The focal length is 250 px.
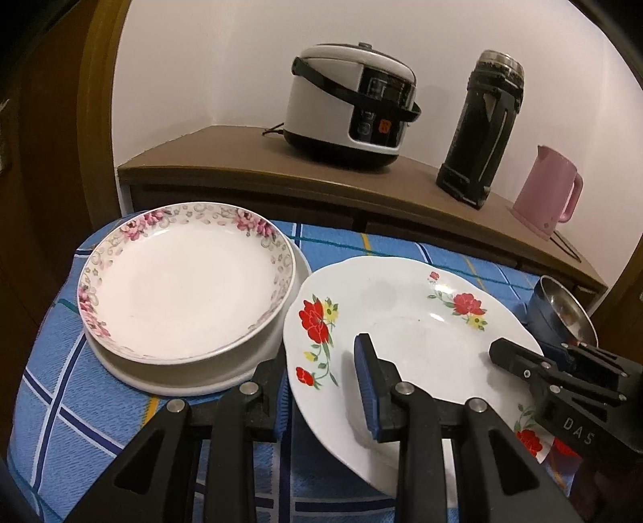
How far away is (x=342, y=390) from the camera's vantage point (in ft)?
0.353

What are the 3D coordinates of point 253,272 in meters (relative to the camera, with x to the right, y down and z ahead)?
(-0.059, -0.004, 0.205)

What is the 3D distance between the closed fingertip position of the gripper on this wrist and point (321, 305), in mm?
20

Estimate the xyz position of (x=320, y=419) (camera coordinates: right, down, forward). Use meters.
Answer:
(-0.001, 0.055, 0.084)

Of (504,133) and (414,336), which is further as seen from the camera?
(504,133)

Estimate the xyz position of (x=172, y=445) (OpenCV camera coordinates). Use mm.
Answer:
(-43, 48, 48)

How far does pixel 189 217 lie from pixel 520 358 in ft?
0.975

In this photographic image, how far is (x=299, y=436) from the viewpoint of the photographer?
11.6cm

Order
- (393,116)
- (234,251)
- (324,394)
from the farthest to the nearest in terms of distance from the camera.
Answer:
(393,116), (234,251), (324,394)

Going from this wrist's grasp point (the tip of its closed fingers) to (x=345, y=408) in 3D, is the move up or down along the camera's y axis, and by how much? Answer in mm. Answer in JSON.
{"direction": "down", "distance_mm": 24}

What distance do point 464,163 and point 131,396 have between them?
1.774ft

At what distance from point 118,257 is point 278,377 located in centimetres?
18.6

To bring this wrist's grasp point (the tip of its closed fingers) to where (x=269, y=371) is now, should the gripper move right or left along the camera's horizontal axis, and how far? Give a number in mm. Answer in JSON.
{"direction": "left", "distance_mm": 21}

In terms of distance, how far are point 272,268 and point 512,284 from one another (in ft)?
1.164

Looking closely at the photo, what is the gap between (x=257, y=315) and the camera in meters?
0.172

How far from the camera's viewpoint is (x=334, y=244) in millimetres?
265

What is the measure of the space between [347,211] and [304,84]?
207 mm

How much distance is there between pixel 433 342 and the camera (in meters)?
0.157

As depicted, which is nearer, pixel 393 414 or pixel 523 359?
pixel 393 414

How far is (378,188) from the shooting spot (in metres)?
0.317

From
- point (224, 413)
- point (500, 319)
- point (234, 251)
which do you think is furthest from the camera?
point (234, 251)

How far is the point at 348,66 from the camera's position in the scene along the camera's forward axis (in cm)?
24.3

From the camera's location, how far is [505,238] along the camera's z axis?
0.343 m

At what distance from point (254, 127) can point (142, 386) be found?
0.655 metres

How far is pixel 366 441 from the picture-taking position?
88 mm

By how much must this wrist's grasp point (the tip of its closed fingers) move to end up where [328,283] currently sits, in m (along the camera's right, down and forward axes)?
(0.003, -0.031, 0.018)
